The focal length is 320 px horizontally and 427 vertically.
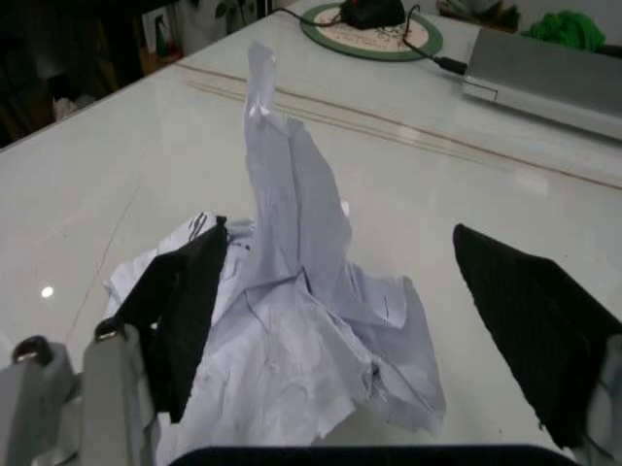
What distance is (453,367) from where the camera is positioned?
155mm

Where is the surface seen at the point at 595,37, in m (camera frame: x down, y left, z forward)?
(-0.701, -1.347, 1.469)

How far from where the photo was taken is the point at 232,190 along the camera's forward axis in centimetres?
22.9

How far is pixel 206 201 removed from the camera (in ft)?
0.721

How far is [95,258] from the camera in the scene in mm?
184

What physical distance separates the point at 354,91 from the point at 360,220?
0.534ft

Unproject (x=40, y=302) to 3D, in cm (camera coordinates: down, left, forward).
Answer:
(2.6, 14.2, 16.4)

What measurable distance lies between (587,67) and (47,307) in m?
0.550

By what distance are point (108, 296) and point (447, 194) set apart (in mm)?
229

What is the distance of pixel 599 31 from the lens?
4.863 feet

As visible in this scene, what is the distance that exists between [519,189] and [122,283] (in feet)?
0.918

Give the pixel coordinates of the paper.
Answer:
(302,321)

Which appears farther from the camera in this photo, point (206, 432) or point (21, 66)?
point (21, 66)

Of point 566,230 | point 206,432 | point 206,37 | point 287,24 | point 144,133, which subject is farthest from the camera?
point 206,37

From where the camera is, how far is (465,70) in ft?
1.207

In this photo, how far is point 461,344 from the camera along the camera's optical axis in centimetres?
16.3

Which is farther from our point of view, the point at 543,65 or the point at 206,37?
the point at 206,37

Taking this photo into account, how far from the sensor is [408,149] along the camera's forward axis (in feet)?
0.897
